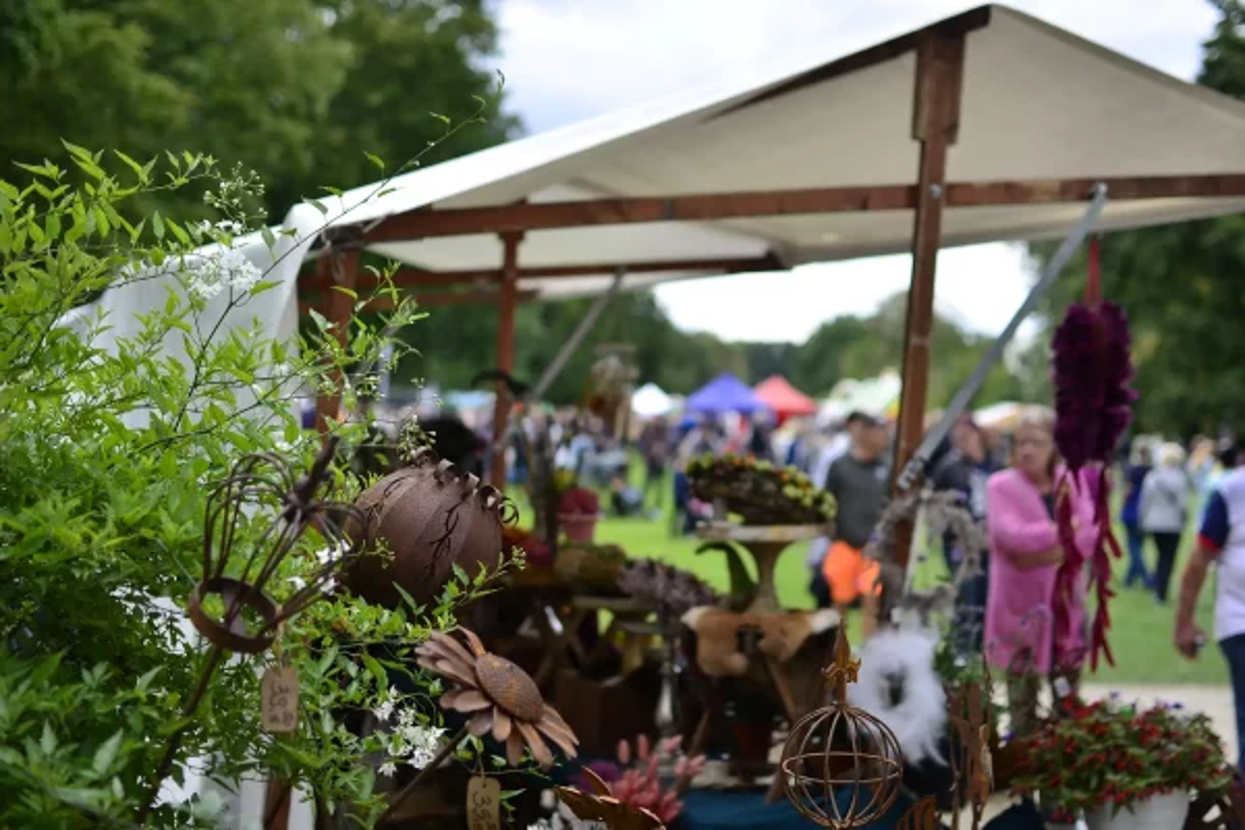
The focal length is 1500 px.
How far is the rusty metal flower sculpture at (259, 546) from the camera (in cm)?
198.2
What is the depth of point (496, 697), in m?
2.316
